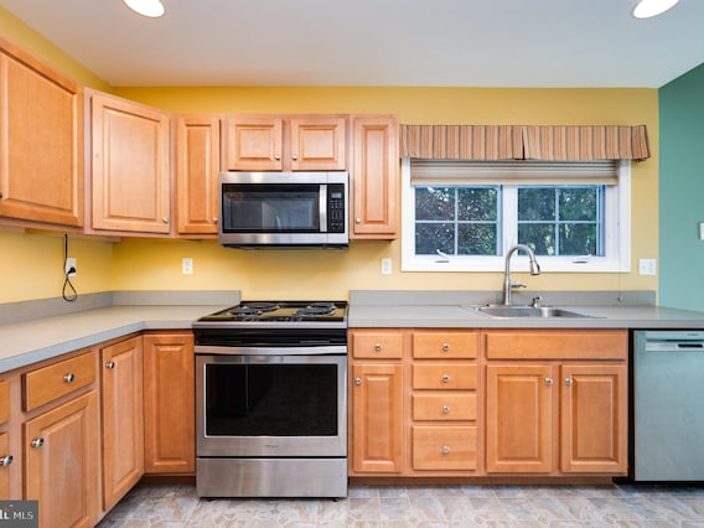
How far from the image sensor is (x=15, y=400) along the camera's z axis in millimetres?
1191

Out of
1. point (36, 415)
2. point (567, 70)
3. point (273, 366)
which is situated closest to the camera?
point (36, 415)

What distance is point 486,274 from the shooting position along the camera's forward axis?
2.49 m

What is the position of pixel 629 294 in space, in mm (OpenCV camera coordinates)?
(1862, 204, 2458)

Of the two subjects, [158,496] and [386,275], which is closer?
[158,496]

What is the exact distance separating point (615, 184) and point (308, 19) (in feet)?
7.32

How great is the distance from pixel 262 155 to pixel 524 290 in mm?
1926

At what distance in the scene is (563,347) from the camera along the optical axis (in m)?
1.90

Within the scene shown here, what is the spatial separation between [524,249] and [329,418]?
158 cm

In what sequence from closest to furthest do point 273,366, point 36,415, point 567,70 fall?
1. point 36,415
2. point 273,366
3. point 567,70

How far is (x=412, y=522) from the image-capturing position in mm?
1719

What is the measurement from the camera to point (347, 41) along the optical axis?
1973mm

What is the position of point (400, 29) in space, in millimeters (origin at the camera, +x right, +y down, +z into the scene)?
(251, -1206, 1868)

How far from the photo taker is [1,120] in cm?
138

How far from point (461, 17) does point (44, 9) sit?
79.4 inches

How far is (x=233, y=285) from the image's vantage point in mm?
2493

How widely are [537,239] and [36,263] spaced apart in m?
3.04

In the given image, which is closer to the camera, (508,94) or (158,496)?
(158,496)

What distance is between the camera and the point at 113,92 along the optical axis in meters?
2.46

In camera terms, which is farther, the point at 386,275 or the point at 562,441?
the point at 386,275

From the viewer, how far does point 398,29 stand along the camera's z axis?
1868 mm

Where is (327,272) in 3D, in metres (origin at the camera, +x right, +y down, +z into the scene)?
(-0.17, 0.06, 2.50)

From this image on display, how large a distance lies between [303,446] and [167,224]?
4.81ft
